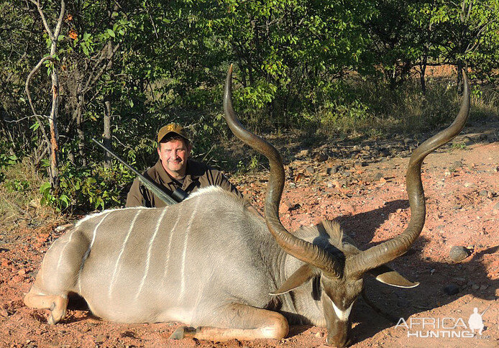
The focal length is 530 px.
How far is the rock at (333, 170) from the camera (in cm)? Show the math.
Edge pixels: (326, 172), (341, 167)
True size ≈ 22.8 cm
Apparent size = sqrt((341 - 326)^2 + (172 - 167)^2) = 16 px
Distance from the camera = focal length * true size / apparent size = 530 * 22.8 / 16 = 755.2 cm
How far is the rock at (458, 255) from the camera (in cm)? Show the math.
Edge pixels: (449, 254), (469, 254)
True size ≈ 18.5 cm
Apparent size = 469 - 449 = 20 px
Distance from the camera = focal length * true size / apparent size = 530 * 18.5 / 20 = 490.2 cm
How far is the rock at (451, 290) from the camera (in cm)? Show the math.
Edge pixels: (443, 289), (459, 289)
True size ≈ 12.9 cm
Apparent size = 459 - 443 = 16 px
Distance from the camera = focal length * true size / apparent size = 530 * 12.9 / 16 = 427.3 cm
